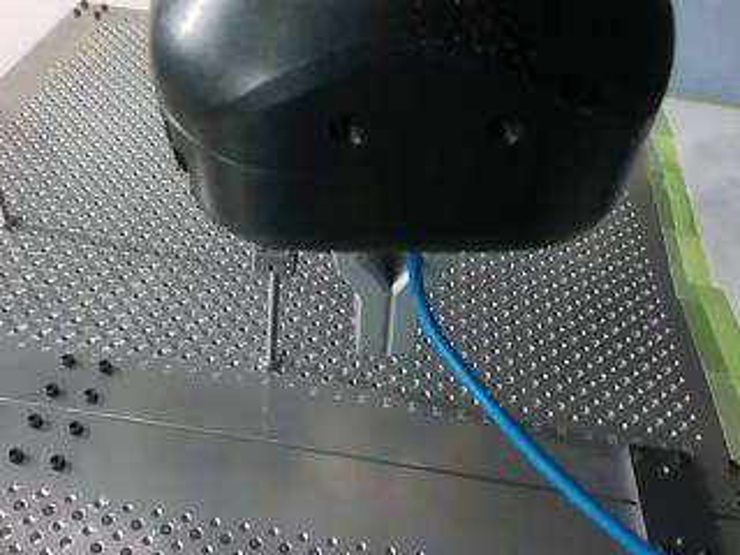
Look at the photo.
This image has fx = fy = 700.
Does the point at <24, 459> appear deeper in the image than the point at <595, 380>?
No
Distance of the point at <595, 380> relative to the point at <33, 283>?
Around 19.8 in
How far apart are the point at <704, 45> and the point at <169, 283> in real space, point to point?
Around 38.0 in
